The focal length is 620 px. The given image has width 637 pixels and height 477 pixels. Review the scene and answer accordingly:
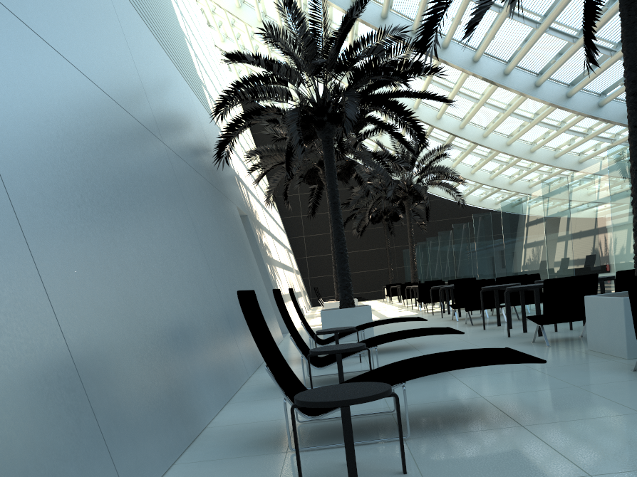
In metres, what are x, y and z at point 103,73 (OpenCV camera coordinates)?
(-2.14, -1.61, 6.63)

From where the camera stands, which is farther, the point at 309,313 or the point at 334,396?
the point at 309,313

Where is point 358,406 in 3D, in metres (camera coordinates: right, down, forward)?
(0.37, 1.51, 5.47)

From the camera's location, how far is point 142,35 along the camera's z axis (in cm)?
1015

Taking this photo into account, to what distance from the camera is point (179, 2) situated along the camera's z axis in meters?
19.7

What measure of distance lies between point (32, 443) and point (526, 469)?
2.48 meters

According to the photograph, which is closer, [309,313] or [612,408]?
[612,408]

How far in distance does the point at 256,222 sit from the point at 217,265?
9809mm

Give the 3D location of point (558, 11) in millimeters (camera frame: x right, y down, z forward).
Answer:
(5302, -4902, 14801)

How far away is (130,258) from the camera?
507cm

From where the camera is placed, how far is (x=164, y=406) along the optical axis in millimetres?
4438

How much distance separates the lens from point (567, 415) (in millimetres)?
4275

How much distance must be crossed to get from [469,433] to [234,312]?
214 inches

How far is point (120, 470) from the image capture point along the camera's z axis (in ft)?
10.8

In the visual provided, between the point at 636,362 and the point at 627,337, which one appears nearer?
the point at 636,362

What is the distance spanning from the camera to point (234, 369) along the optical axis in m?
7.43

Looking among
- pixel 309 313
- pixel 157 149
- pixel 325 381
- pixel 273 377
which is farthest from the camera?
pixel 309 313

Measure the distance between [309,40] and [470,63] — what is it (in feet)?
27.2

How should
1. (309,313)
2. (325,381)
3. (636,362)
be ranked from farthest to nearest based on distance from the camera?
(309,313) > (325,381) > (636,362)

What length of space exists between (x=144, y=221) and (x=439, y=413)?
322cm

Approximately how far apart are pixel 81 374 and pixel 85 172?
1953 mm

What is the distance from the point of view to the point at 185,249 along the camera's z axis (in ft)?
24.0

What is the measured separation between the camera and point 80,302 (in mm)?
3722
